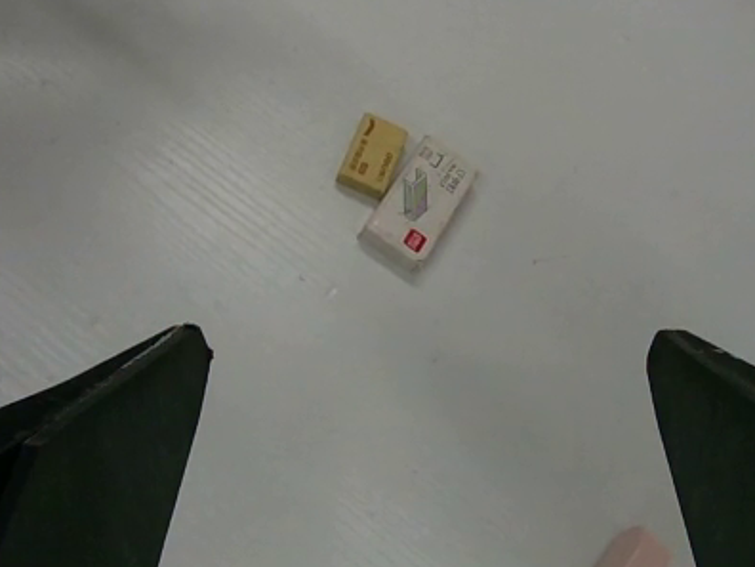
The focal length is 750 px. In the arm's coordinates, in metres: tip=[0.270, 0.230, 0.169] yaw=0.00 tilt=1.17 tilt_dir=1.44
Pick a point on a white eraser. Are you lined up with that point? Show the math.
White eraser: pixel (414, 214)
Where the gripper would land, going straight down: (307, 406)
Gap right in the image ≈ 0.041 m
Gap up in the image ≈ 0.081 m
Image right, in the arm's axes = (cos(yaw), sin(yaw)) = (cos(0.00), sin(0.00)) = (1.000, 0.000)
Image up, in the arm's axes = (-sin(yaw), cos(yaw)) = (0.000, 1.000)
Move = gap right × image right + gap up × image up = 0.041 × (1.000, 0.000) + 0.081 × (0.000, 1.000) = (0.041, 0.081) m
New position = tip + move = (0.270, 0.230) + (0.041, 0.081) = (0.311, 0.311) m
Length of the move = √(0.041² + 0.081²) = 0.091 m
Lined up (within 0.02 m)? 0.091 ≥ 0.02, so no
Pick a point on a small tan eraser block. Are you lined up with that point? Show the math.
Small tan eraser block: pixel (372, 161)
Where the gripper would land, going straight down: (307, 406)
Gap right in the image ≈ 0.023 m
Gap up in the image ≈ 0.104 m
Image right, in the arm's axes = (cos(yaw), sin(yaw)) = (cos(0.00), sin(0.00)) = (1.000, 0.000)
Image up, in the arm's axes = (-sin(yaw), cos(yaw)) = (0.000, 1.000)
Move = gap right × image right + gap up × image up = 0.023 × (1.000, 0.000) + 0.104 × (0.000, 1.000) = (0.023, 0.104) m
New position = tip + move = (0.270, 0.230) + (0.023, 0.104) = (0.293, 0.334) m
Length of the move = √(0.023² + 0.104²) = 0.107 m
Lined up (within 0.02 m)? 0.107 ≥ 0.02, so no
